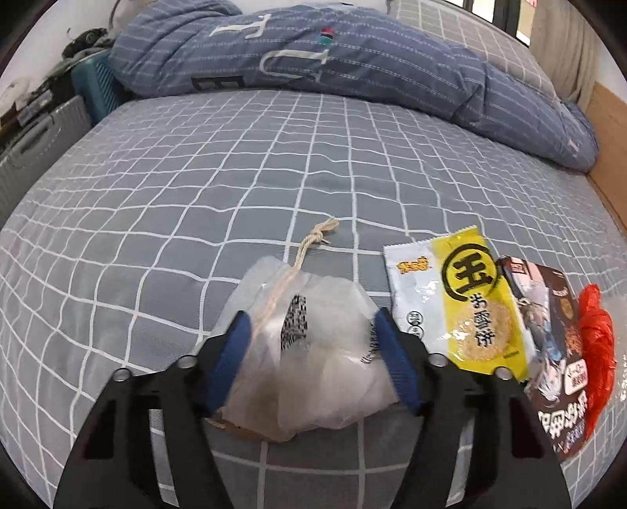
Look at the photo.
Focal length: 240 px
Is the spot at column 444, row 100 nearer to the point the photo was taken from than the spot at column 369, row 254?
Nope
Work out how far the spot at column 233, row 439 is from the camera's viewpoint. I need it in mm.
91 mm
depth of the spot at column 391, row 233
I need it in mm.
193 mm
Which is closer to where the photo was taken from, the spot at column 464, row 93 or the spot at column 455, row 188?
The spot at column 455, row 188
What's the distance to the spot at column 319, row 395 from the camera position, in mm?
86 mm
